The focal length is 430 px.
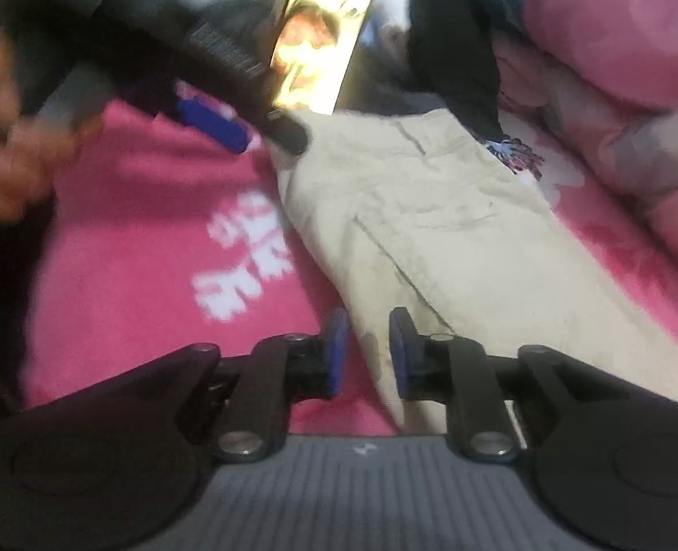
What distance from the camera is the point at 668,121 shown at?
0.321m

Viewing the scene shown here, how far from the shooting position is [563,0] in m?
0.386

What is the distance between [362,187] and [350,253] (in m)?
0.064

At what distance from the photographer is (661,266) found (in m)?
0.375

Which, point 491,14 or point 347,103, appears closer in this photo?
point 347,103

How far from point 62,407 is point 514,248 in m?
0.281

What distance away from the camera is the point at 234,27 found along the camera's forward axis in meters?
0.377

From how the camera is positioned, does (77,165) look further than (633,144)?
No

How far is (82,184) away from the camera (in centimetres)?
21.5

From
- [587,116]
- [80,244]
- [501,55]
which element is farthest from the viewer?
[501,55]

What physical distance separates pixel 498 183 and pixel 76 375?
0.318 metres

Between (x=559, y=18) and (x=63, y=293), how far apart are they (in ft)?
1.873

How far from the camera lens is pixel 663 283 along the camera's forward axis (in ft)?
1.154

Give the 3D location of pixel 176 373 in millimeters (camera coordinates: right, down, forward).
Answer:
(-32, 20, 80)

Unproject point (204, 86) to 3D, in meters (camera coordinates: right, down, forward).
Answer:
(-0.059, -0.080, 0.164)

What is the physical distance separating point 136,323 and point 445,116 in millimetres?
303

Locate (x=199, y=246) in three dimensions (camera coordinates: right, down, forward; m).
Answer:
(-0.073, -0.014, 0.215)

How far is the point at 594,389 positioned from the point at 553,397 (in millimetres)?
12

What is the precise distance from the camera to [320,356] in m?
0.102

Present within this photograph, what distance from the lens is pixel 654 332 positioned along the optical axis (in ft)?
0.878

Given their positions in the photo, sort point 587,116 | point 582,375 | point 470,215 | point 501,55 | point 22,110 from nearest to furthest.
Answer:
point 582,375, point 22,110, point 470,215, point 587,116, point 501,55

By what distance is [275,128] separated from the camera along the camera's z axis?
20.1 cm

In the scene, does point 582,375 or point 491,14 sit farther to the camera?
point 491,14
